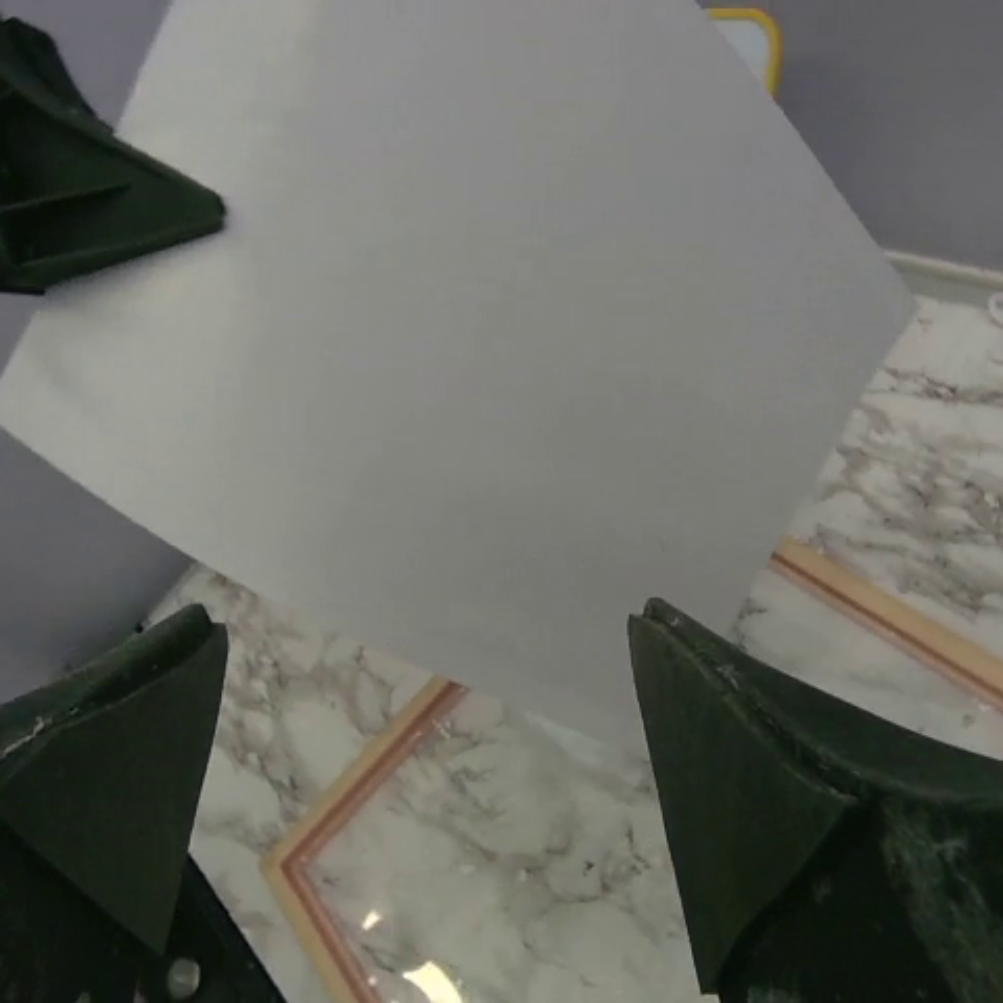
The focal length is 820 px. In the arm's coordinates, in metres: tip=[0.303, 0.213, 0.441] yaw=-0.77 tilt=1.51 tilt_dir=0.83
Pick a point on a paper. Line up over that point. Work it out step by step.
Paper: pixel (529, 333)
Where the gripper would land: (779, 947)
Offset right in the picture ≈ -0.009 m
Offset up in the picture ≈ 0.186 m
Picture right, in the arm's axes = (cos(yaw), sin(yaw)) = (cos(-0.77), sin(-0.77)) = (0.718, -0.696)
Picture up, in the arm's axes = (-sin(yaw), cos(yaw)) = (0.696, 0.718)
Move = offset right × picture right + offset up × picture up = -0.009 × (0.718, -0.696) + 0.186 × (0.696, 0.718) = (0.123, 0.140) m
Goal = tip + move = (0.303, 0.213) + (0.123, 0.140) = (0.426, 0.353) m
Length of the move = √(0.123² + 0.140²) = 0.186 m
Lined up to begin with (within 0.02 m)? 0.186 ≥ 0.02, so no
